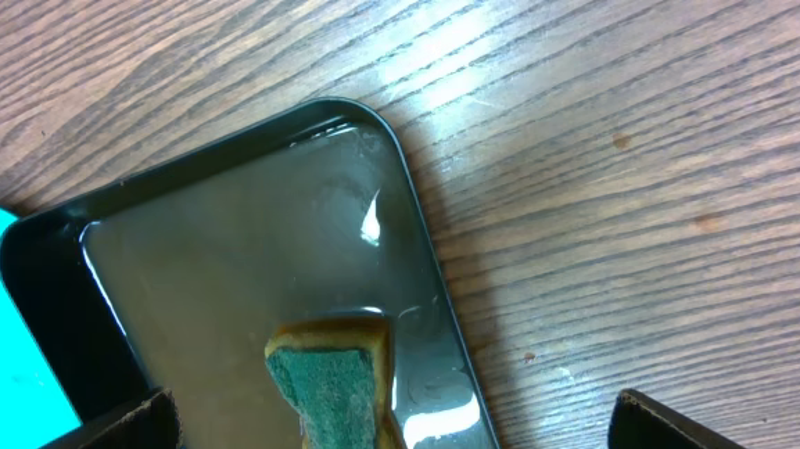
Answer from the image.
(1) How far does the hand have to reach forward to get level with the black tray @ (230, 263) (millimetres)?
Solution: 122 millimetres.
(2) Is the gripper lined up with the black tray @ (230, 263) to within 43 millimetres? (Y/N)
Solution: N.
